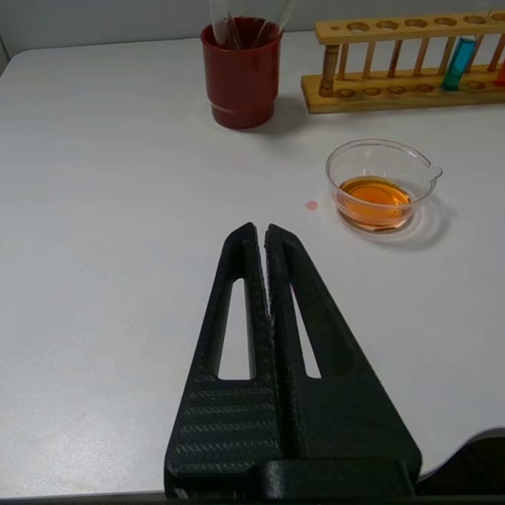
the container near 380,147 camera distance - 41.9 centimetres.
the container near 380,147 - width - 8.8 centimetres.
